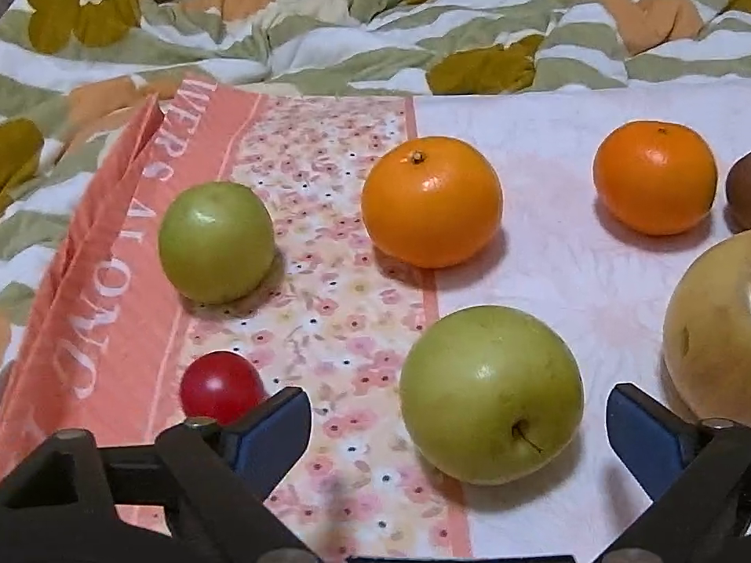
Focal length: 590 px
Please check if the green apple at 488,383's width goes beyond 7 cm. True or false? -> False.
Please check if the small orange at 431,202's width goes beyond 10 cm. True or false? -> False.
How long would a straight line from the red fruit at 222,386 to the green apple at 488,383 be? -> 9.1 cm.
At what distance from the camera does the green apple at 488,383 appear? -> 15.6 cm.
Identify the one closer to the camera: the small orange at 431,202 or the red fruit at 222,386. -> The red fruit.
